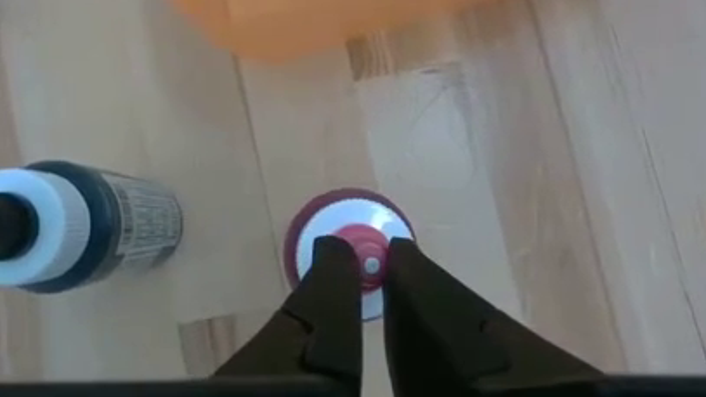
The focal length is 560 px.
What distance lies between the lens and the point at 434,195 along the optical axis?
0.227 metres

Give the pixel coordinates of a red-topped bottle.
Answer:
[354,238]

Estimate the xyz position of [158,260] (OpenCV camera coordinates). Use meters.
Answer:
(-0.076, 0.024, 0.216)

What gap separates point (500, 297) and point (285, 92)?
117 mm

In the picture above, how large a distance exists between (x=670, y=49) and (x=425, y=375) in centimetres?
21.7

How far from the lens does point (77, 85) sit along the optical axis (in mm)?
219

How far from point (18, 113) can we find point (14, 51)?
0.087ft

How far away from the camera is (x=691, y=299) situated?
23.2 cm

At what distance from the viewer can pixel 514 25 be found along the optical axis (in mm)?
232

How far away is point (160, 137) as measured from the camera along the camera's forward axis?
8.68 inches

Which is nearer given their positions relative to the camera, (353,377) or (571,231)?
(353,377)

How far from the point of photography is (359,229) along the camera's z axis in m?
0.127

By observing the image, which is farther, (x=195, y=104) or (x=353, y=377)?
(x=195, y=104)

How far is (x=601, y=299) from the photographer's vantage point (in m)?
0.229

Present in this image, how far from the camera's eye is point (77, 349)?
0.215 metres

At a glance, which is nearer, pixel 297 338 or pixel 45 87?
pixel 297 338

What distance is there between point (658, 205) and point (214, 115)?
181mm

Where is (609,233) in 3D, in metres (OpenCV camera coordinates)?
(0.101, 0.013, 0.231)
